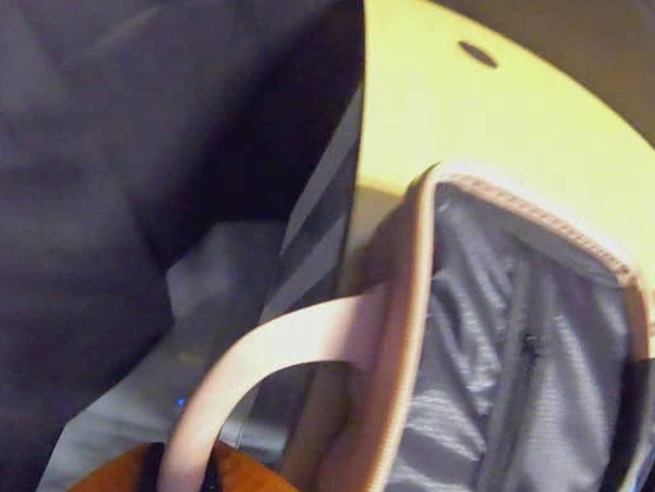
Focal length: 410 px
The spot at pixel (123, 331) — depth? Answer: Roughly 22.8in from the viewpoint.
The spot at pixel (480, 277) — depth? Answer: Roughly 7.6in from the viewpoint.
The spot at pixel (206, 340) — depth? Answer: Roughly 40.4in from the viewpoint.
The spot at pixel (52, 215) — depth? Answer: Roughly 12.6in from the viewpoint.
